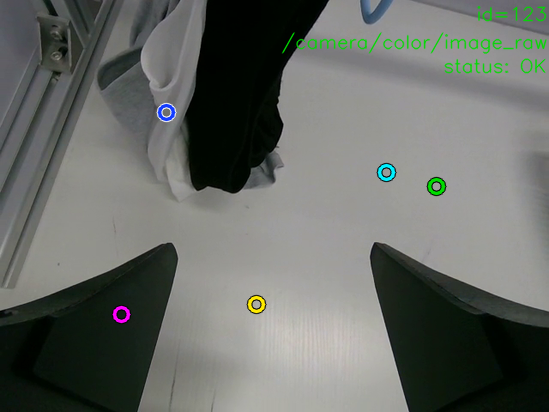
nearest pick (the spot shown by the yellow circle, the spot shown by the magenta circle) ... the spot shown by the magenta circle
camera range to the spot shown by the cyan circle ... 0.462 meters
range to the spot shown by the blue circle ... 0.282 meters
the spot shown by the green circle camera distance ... 0.469 meters
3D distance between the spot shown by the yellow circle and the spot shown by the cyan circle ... 0.250 meters
